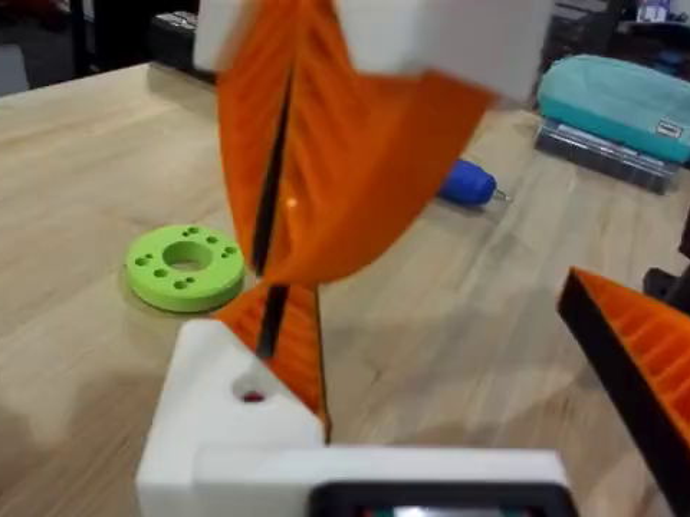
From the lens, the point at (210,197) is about 19.8 inches away.
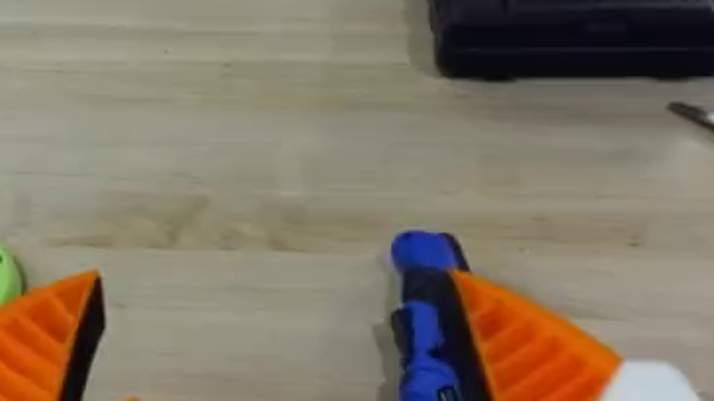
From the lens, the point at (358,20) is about 24.0 inches away.
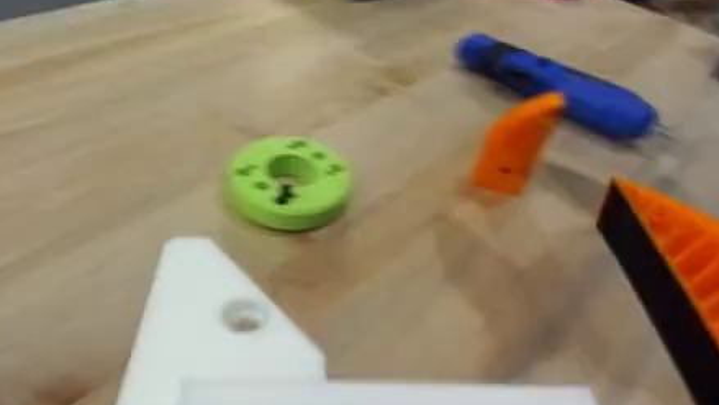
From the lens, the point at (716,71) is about 29.7 inches away.
